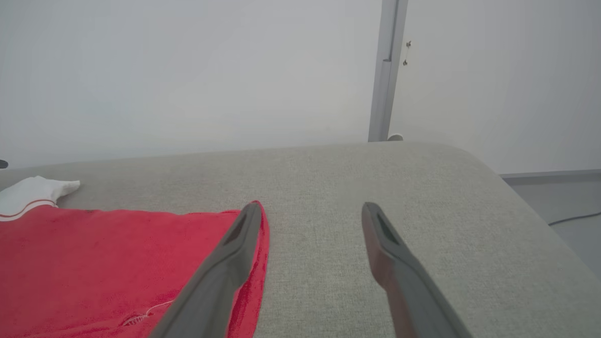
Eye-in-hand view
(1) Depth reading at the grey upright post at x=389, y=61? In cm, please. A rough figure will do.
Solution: 55cm
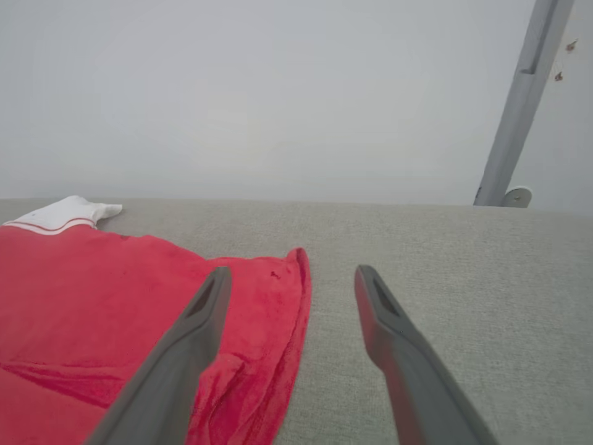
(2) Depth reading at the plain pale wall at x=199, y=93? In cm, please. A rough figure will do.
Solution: 47cm
